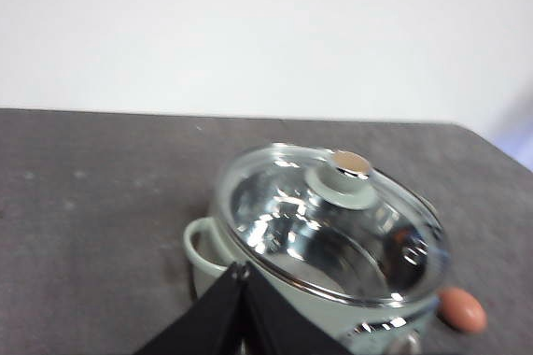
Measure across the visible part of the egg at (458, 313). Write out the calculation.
Physical size ≈ 4.5 cm
Edge pixels: (448, 324), (475, 298)
Apparent size = √((475 - 448)² + (324 - 298)²) = 37 px
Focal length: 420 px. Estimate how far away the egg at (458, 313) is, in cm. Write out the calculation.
Distance = focal length × physical size / apparent size = 420 × 4.5 / 37 = 51.1 cm
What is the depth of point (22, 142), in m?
0.635
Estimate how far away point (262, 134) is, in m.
0.823
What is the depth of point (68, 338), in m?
0.399
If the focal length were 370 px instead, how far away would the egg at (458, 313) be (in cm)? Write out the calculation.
Distance = focal length × physical size / apparent size = 370 × 4.5 / 37 = 45.0 cm
